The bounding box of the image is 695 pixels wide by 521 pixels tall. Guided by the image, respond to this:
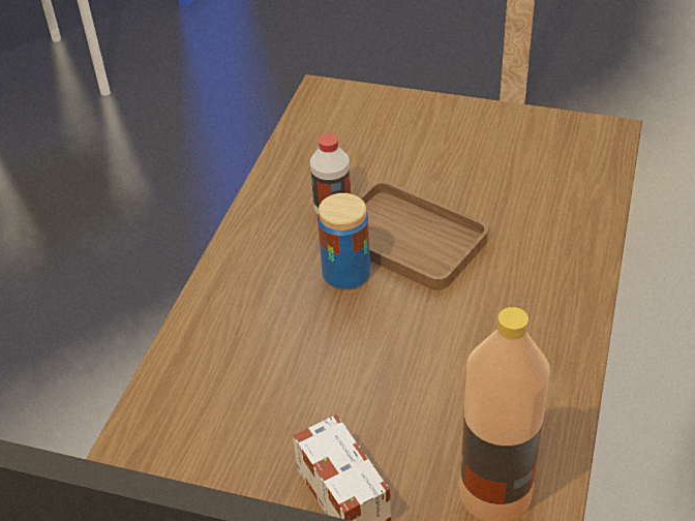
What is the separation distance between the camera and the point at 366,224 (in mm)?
1433

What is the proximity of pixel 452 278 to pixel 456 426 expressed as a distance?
10.36 inches

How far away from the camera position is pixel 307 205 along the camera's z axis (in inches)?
64.51

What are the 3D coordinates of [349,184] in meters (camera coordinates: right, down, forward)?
(0.002, -0.119, 1.590)

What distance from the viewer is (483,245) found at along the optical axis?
1548 mm

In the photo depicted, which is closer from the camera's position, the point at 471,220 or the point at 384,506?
the point at 384,506

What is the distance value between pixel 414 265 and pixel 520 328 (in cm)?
52.1

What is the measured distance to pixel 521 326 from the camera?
1013mm

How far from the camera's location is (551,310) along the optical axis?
1.449 m

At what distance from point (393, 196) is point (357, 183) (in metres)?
0.071

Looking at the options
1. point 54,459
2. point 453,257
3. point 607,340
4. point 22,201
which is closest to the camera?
point 54,459

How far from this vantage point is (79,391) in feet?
7.440

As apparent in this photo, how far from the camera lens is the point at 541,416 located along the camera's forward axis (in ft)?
3.591

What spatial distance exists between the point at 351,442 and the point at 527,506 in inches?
8.89

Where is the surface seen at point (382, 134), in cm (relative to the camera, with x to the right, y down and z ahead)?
(6.0, -21.8, 176.5)

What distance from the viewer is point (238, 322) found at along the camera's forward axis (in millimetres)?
1460

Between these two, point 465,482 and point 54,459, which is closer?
point 54,459
